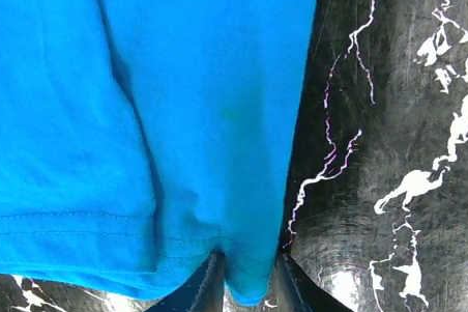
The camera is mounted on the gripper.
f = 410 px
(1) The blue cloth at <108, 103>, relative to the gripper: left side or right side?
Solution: left
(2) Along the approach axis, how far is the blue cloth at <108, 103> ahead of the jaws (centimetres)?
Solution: 2.0 cm
